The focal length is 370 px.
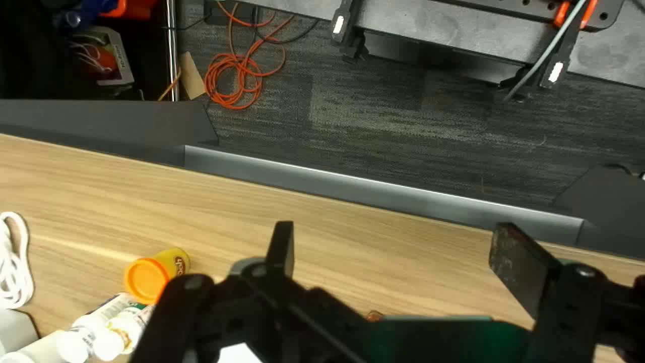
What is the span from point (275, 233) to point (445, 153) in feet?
4.215

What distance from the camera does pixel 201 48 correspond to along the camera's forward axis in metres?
1.488

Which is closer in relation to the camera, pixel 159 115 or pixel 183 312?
pixel 183 312

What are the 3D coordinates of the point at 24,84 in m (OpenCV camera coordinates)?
(-0.743, -0.247, 0.918)

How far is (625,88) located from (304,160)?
1101mm

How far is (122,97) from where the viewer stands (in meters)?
1.380

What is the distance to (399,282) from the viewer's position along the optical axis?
15.03 inches

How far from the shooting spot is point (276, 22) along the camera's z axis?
4.574ft

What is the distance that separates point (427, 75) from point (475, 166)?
1.201 feet

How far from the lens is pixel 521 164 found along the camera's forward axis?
1.285m

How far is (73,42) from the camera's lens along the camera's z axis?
4.107ft

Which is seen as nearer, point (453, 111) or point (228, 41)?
point (453, 111)

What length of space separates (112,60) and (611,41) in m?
1.487

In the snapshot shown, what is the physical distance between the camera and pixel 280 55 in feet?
4.646

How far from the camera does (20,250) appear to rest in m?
0.495

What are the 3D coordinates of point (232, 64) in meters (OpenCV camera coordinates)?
(-0.364, -0.475, 1.468)

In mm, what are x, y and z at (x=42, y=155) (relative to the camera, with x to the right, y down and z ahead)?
(-350, -36, 459)

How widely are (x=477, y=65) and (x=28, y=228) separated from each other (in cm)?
123.6

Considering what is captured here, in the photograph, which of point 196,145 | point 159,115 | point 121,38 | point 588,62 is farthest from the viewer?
point 121,38

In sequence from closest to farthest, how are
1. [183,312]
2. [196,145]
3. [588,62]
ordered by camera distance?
1. [183,312]
2. [588,62]
3. [196,145]

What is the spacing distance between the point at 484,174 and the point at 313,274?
109.2 centimetres

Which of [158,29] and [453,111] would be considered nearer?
[453,111]

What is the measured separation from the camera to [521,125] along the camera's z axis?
4.138 feet
